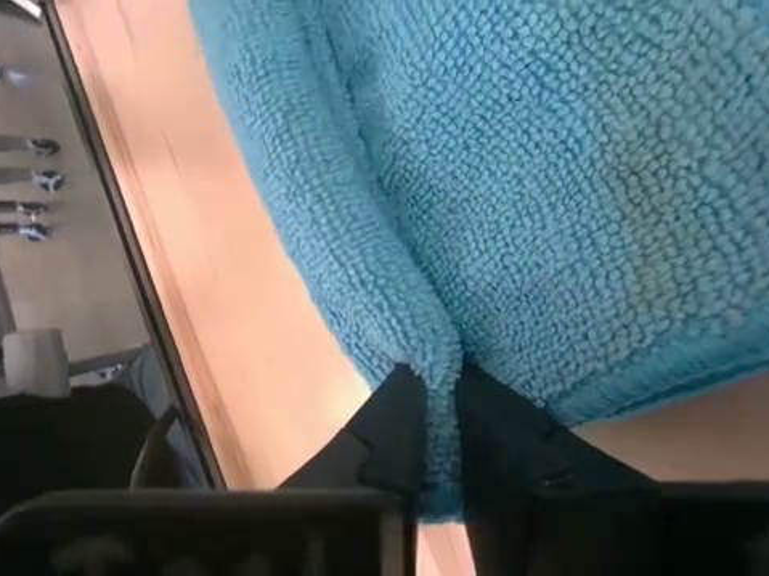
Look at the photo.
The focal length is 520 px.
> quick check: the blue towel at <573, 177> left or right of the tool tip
Right.
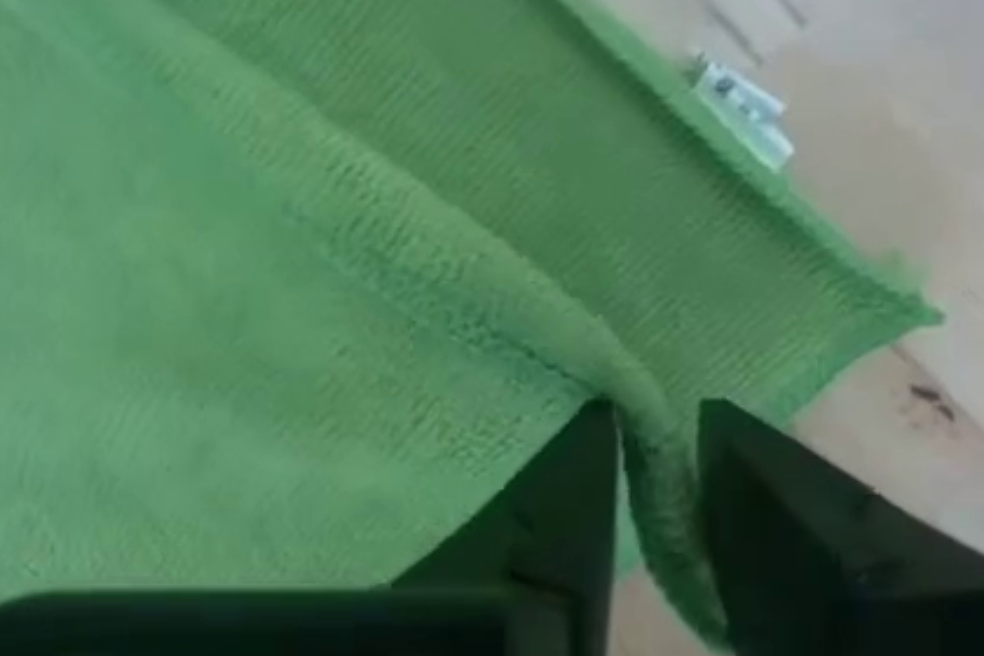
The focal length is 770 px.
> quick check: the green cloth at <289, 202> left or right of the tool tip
Left.
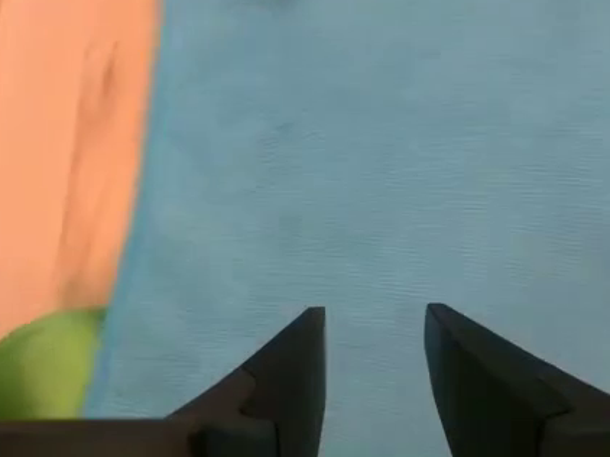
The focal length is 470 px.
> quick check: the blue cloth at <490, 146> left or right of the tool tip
Right.
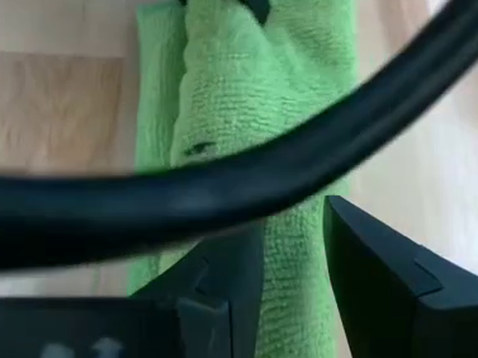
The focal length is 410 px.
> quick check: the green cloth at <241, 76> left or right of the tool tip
Left.
